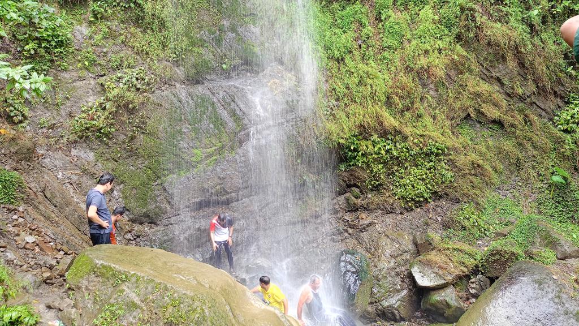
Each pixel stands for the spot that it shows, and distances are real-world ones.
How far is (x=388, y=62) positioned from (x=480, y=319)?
6.94 m

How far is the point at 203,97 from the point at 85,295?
19.0 feet

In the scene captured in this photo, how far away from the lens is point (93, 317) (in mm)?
3326

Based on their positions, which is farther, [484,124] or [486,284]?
[484,124]

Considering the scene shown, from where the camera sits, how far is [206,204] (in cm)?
777

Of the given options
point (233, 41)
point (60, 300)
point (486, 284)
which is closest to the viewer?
point (60, 300)

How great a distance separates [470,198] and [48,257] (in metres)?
8.75

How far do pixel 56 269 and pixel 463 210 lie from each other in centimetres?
809

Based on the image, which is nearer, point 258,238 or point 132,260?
point 132,260

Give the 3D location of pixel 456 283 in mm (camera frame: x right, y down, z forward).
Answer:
(3410, 2452, 6508)

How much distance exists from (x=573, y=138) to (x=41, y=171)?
12337 mm

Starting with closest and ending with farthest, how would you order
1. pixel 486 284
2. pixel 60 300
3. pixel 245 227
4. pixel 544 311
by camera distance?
pixel 60 300, pixel 544 311, pixel 486 284, pixel 245 227

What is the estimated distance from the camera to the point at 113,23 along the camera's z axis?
8734mm

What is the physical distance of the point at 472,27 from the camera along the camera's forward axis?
923 centimetres

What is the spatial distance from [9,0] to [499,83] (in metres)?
11.1

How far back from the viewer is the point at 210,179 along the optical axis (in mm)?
7809

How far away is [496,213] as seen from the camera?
24.9 feet

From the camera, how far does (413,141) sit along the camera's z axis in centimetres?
829

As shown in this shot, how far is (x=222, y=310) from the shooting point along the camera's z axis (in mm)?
3510

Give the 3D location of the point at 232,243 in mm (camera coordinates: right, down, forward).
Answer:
(-1356, 1891, 7535)

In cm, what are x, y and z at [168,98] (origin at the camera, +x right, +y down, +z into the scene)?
(-311, -165, 818)

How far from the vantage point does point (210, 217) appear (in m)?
7.75
